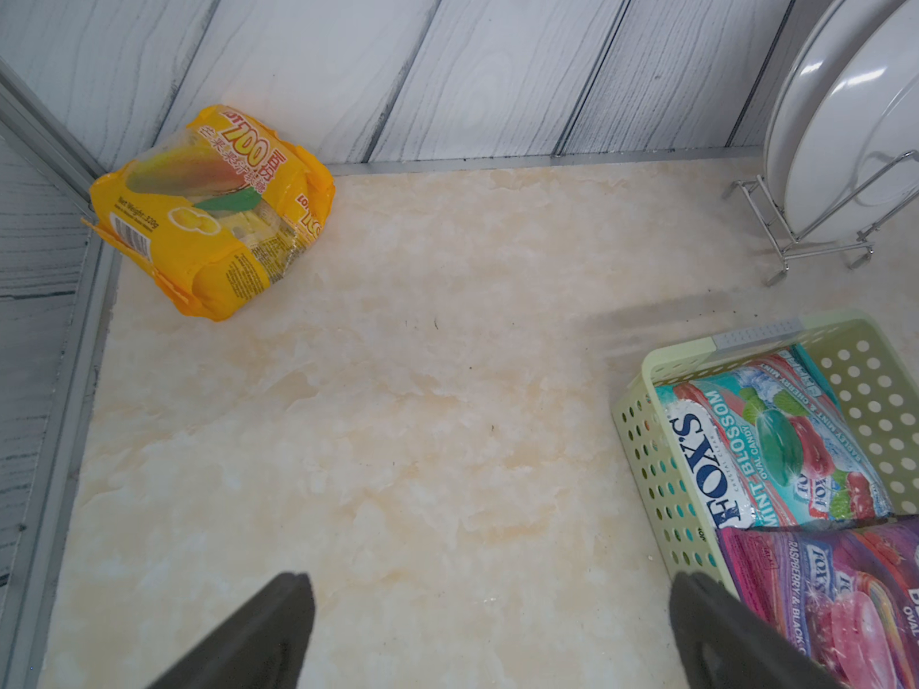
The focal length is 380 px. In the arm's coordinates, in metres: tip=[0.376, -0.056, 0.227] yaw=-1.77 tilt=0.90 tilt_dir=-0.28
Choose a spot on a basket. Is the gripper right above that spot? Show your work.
Basket: at (900, 434)
Where the gripper would land: (451, 563)
Offset right in the image ≈ 0.341 m
Offset up in the image ≈ 0.083 m
Image right, in the arm's axes = (cos(yaw), sin(yaw)) = (cos(-1.77), sin(-1.77)) = (-0.198, -0.980)
Image up, in the arm's axes = (-sin(yaw), cos(yaw)) = (0.980, -0.198)
Move = offset right * image right + offset up * image up = 0.341 * (-0.198, -0.980) + 0.083 * (0.980, -0.198) = (0.014, -0.351) m
Target = tip + move = (0.376, -0.056) + (0.014, -0.351) = (0.390, -0.407) m
Distance to move = sqrt(0.014^2 + (-0.351)^2) = 0.351 m
Lined up (within 0.02 m)? 0.351 >= 0.02, so no
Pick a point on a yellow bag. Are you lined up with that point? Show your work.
Yellow bag: at (215, 209)
Where the gripper would land: (451, 563)
Offset right in the image ≈ -0.207 m
Offset up in the image ≈ 0.254 m
Image right, in the arm's axes = (cos(yaw), sin(yaw)) = (cos(-1.77), sin(-1.77)) = (-0.198, -0.980)
Image up, in the arm's axes = (-sin(yaw), cos(yaw)) = (0.980, -0.198)
Move = offset right * image right + offset up * image up = -0.207 * (-0.198, -0.980) + 0.254 * (0.980, -0.198) = (0.290, 0.153) m
Target = tip + move = (0.376, -0.056) + (0.290, 0.153) = (0.666, 0.097) m
Distance to move = sqrt(0.290^2 + 0.153^2) = 0.328 m
Lined up (within 0.02 m)? 0.328 >= 0.02, so no
